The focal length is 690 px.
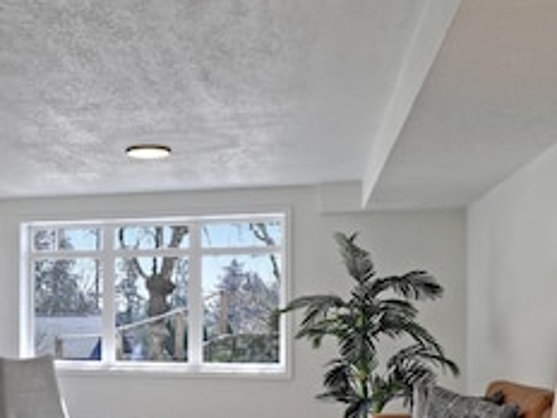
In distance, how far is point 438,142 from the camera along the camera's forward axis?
399 centimetres

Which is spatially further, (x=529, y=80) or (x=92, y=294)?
(x=92, y=294)

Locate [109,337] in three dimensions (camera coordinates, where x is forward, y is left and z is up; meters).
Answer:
(6.43, 1.65, -1.25)

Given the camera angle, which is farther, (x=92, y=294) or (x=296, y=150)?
(x=92, y=294)

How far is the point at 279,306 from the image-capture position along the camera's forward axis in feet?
20.9

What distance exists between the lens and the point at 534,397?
139 inches

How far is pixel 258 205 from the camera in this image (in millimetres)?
6410

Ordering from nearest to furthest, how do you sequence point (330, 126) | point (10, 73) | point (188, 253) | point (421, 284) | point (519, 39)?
point (519, 39)
point (10, 73)
point (330, 126)
point (421, 284)
point (188, 253)

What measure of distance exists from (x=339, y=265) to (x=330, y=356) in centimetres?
81

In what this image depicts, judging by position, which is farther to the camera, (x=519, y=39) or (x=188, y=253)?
(x=188, y=253)

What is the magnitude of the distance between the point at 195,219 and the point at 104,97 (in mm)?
2925

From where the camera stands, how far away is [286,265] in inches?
250

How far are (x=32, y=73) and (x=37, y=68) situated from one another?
72 millimetres

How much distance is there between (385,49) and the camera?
331 cm

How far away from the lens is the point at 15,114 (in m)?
3.85

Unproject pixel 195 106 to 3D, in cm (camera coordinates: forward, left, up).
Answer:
(393, 49, 56)

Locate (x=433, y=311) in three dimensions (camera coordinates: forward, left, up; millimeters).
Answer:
(6307, -1292, -921)

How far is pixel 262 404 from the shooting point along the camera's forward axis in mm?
6170

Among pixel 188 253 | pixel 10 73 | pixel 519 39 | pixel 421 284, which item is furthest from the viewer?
pixel 188 253

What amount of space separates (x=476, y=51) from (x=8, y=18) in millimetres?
1741

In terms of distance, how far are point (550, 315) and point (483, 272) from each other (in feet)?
5.26

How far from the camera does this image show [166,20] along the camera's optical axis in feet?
9.32

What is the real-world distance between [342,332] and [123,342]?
2323 millimetres
